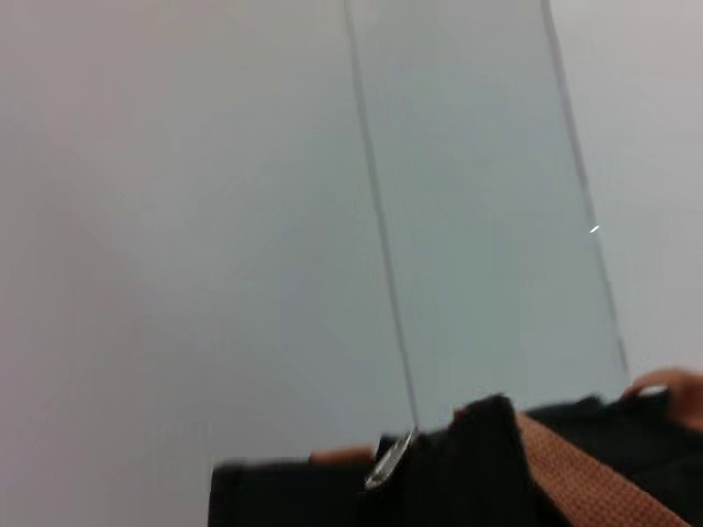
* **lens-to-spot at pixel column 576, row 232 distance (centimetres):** 80.9
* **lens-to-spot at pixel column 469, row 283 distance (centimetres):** 68.7
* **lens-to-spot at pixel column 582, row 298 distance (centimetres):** 80.0
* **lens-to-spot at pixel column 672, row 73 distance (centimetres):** 77.2
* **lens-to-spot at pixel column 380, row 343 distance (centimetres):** 59.0
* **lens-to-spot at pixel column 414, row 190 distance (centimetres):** 65.4
